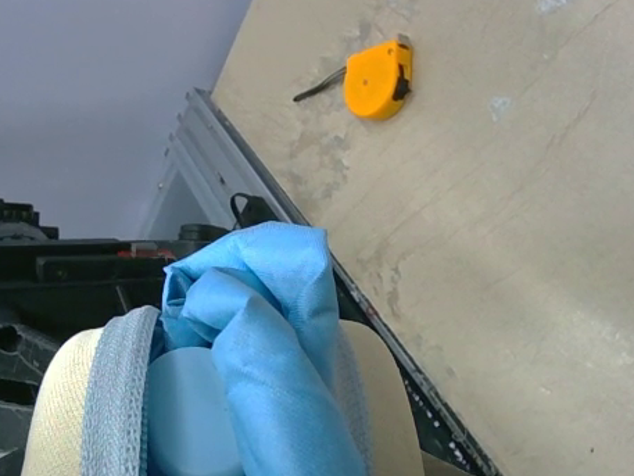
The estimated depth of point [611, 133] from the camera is 37.7 cm.
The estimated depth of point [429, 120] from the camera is 47.4 cm.
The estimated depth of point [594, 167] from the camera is 38.3 cm.
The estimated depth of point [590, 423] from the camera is 37.4 cm.
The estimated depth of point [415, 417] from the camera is 46.2 cm.
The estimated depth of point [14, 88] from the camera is 61.2 cm.
